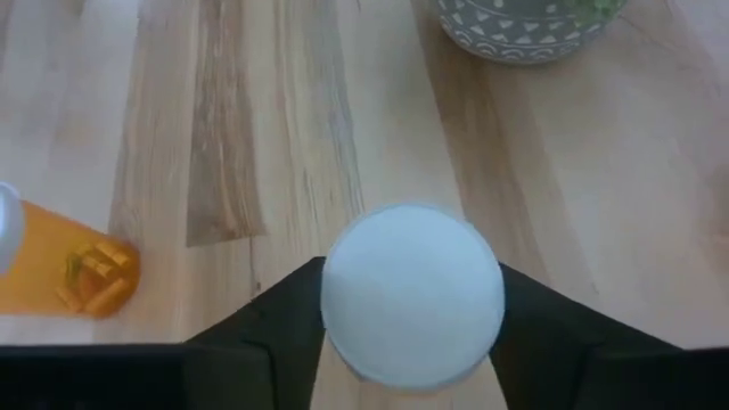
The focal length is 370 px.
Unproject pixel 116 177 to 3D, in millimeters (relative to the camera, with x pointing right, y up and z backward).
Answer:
(-135, 17, -198)

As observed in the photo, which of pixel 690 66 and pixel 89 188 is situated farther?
pixel 89 188

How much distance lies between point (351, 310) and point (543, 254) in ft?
0.334

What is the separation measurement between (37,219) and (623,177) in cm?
23.2

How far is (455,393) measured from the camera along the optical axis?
0.456ft

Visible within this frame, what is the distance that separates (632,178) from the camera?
0.524ft

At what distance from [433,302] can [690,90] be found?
17.9cm

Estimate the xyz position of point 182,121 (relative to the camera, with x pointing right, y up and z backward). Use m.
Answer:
(-0.103, 0.049, -0.206)

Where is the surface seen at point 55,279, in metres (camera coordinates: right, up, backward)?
(-0.117, -0.027, -0.138)

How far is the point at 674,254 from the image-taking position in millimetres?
146

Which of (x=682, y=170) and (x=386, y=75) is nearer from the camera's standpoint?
(x=682, y=170)

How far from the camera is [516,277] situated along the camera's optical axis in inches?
3.52

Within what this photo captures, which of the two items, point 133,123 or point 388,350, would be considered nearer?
point 388,350

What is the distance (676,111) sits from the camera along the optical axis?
168mm

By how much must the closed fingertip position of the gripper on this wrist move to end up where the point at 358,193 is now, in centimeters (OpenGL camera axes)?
(-1.4, 2.6, -6.6)

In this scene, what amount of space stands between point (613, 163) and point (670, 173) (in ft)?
0.074

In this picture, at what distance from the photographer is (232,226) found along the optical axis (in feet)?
0.583

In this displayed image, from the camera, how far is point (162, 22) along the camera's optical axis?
239 mm

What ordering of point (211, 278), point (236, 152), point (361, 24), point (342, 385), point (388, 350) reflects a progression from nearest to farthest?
point (388, 350) < point (342, 385) < point (211, 278) < point (236, 152) < point (361, 24)

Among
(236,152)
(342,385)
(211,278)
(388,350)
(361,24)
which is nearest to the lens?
(388,350)

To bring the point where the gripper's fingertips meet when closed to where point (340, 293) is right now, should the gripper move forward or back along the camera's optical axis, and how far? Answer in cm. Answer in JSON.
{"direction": "back", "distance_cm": 2.1}

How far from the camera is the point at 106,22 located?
247 mm

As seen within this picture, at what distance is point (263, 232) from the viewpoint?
0.571 feet

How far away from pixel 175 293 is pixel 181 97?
0.373 feet

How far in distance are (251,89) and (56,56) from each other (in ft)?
0.484

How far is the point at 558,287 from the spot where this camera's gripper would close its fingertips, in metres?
0.078

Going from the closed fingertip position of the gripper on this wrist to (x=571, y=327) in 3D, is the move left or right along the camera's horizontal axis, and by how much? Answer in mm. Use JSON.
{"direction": "right", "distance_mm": 25}
